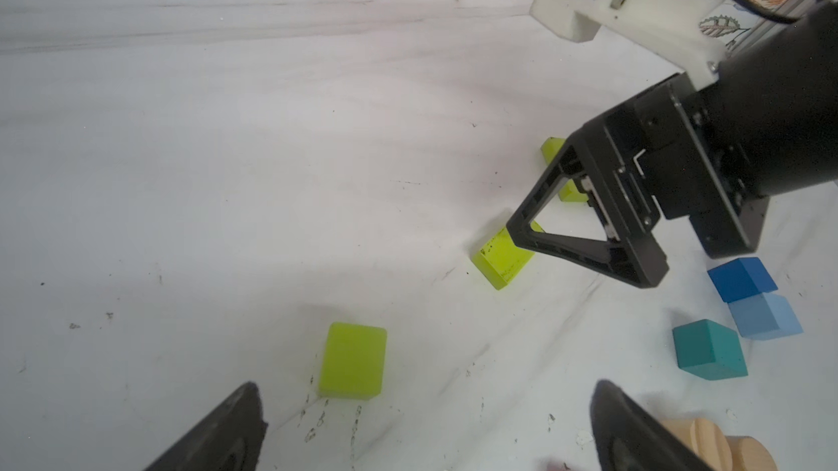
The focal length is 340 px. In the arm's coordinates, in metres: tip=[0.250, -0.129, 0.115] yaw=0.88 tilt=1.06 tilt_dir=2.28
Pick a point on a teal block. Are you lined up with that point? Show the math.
Teal block: pixel (705, 342)
Spot straight below the gripper: (363, 423)
Gap right in the image ~ 0.245 m
Gap up in the image ~ 0.049 m
Image right, in the arm's axes = (cos(yaw), sin(yaw)) = (cos(0.88), sin(0.88)) = (0.637, 0.771)
Image up, in the arm's axes = (-sin(yaw), cos(yaw)) = (-0.771, 0.637)
Move = gap right * image right + gap up * image up = 0.245 * (0.637, 0.771) + 0.049 * (-0.771, 0.637) = (0.118, 0.220) m
New position = tip + move = (0.250, -0.129) + (0.118, 0.220) = (0.368, 0.091) m
Distance to move = sqrt(0.118**2 + 0.220**2) = 0.250 m
Lined up (within 0.02 m)? 0.250 >= 0.02, so no
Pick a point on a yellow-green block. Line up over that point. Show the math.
Yellow-green block: pixel (351, 376)
Spot straight below the gripper: (363, 423)
Gap right in the image ~ -0.012 m
Gap up in the image ~ 0.018 m
Image right, in the arm's axes = (cos(yaw), sin(yaw)) = (cos(0.88), sin(0.88)) = (0.637, 0.771)
Image up, in the arm's axes = (-sin(yaw), cos(yaw)) = (-0.771, 0.637)
Move = gap right * image right + gap up * image up = -0.012 * (0.637, 0.771) + 0.018 * (-0.771, 0.637) = (-0.022, 0.002) m
New position = tip + move = (0.250, -0.129) + (-0.022, 0.002) = (0.228, -0.127) m
Distance to move = sqrt((-0.022)**2 + 0.002**2) = 0.022 m
Already lined up (within 0.02 m)? 0.022 >= 0.02, so no
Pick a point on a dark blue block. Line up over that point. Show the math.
Dark blue block: pixel (742, 279)
Spot straight below the gripper: (363, 423)
Gap right in the image ~ 0.325 m
Gap up in the image ~ 0.105 m
Image right, in the arm's axes = (cos(yaw), sin(yaw)) = (cos(0.88), sin(0.88)) = (0.637, 0.771)
Image up, in the arm's axes = (-sin(yaw), cos(yaw)) = (-0.771, 0.637)
Move = gap right * image right + gap up * image up = 0.325 * (0.637, 0.771) + 0.105 * (-0.771, 0.637) = (0.126, 0.317) m
New position = tip + move = (0.250, -0.129) + (0.126, 0.317) = (0.376, 0.188) m
Distance to move = sqrt(0.126**2 + 0.317**2) = 0.341 m
Already lined up (within 0.02 m)? 0.341 >= 0.02, so no
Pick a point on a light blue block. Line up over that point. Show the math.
Light blue block: pixel (765, 317)
Spot straight below the gripper: (363, 423)
Gap right in the image ~ 0.329 m
Gap up in the image ~ 0.074 m
Image right, in the arm's axes = (cos(yaw), sin(yaw)) = (cos(0.88), sin(0.88)) = (0.637, 0.771)
Image up, in the arm's axes = (-sin(yaw), cos(yaw)) = (-0.771, 0.637)
Move = gap right * image right + gap up * image up = 0.329 * (0.637, 0.771) + 0.074 * (-0.771, 0.637) = (0.153, 0.301) m
New position = tip + move = (0.250, -0.129) + (0.153, 0.301) = (0.403, 0.172) m
Distance to move = sqrt(0.153**2 + 0.301**2) = 0.338 m
Already lined up (within 0.02 m)? 0.338 >= 0.02, so no
